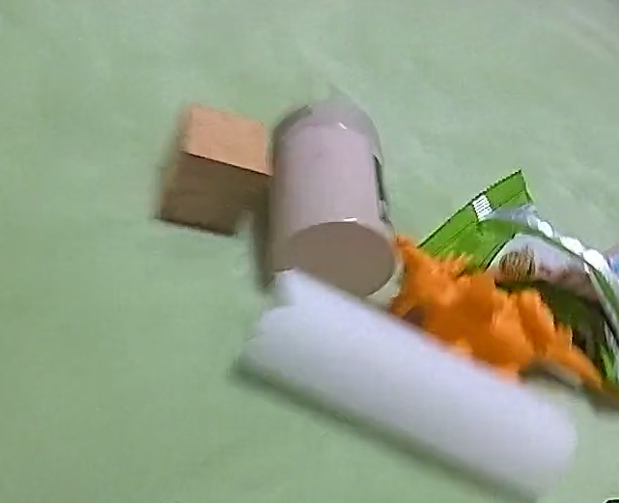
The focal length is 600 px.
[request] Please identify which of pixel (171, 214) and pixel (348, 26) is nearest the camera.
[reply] Pixel (171, 214)
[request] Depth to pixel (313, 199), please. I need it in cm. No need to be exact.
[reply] 21 centimetres
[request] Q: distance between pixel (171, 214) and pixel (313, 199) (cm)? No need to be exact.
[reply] 6 centimetres
